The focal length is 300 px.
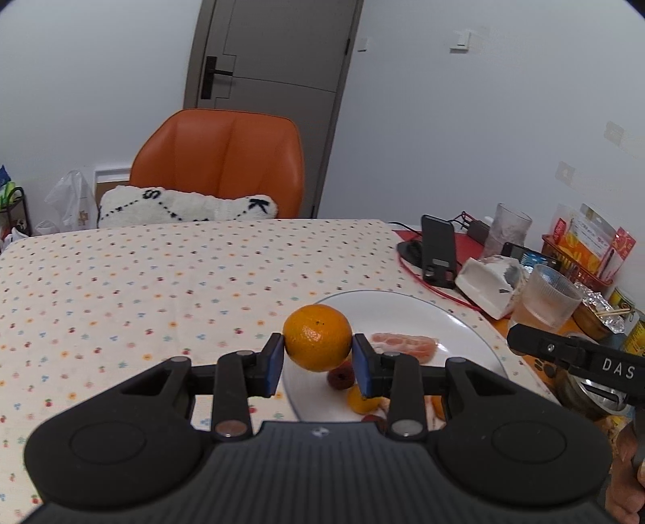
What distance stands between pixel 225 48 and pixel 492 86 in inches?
49.22

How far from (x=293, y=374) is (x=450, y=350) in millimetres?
168

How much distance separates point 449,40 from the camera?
2.729 feet

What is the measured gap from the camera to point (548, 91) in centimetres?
56.0

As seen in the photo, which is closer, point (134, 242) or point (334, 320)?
point (334, 320)

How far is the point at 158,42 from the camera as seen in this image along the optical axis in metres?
1.006

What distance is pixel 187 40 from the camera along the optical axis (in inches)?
42.11

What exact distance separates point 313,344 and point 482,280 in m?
0.323

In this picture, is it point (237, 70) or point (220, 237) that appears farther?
point (237, 70)

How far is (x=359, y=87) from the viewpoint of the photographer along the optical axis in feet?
4.617

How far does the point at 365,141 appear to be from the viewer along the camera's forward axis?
1425mm

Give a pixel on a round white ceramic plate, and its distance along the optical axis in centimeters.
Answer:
[454,321], 29.1 centimeters

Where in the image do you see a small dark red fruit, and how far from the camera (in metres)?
(341, 378), 0.225 metres

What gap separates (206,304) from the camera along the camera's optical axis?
0.977 feet

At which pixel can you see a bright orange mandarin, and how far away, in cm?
(317,337), 14.6 cm

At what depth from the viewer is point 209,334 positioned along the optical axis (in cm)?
26.3

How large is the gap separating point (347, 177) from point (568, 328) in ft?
4.514

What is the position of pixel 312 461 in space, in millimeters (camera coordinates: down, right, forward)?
(37, -1, 50)

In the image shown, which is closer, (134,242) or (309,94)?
(134,242)

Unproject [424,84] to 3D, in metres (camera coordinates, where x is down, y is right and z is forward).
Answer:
(-0.757, 0.426, 1.008)
